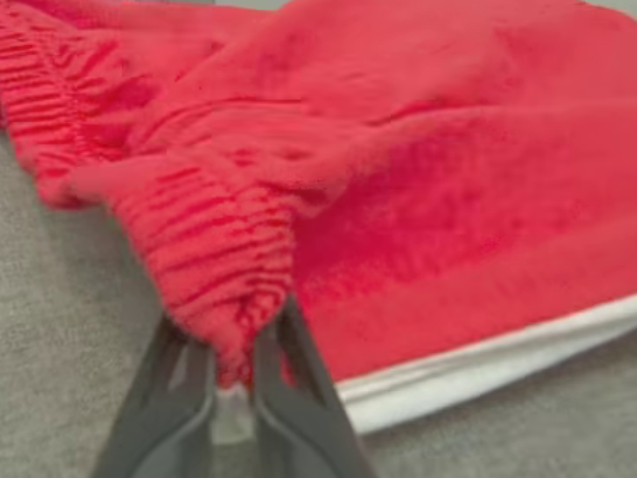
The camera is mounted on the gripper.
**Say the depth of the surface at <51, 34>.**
172 mm

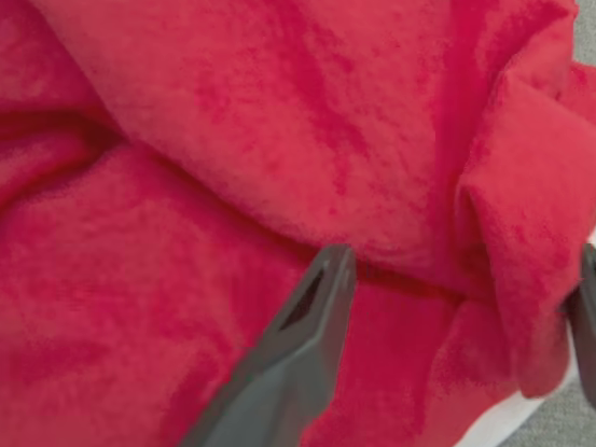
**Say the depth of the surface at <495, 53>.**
125 mm

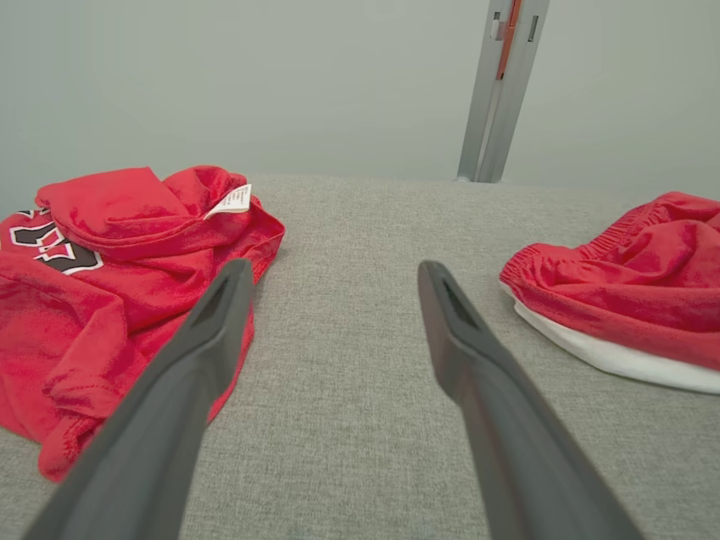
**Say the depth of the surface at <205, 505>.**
172 mm

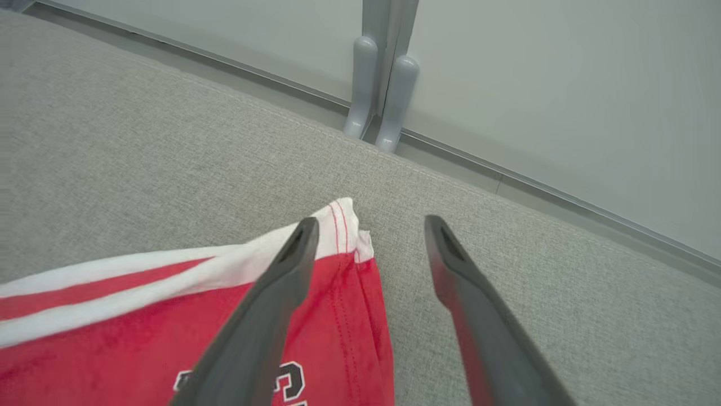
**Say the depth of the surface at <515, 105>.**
397 mm

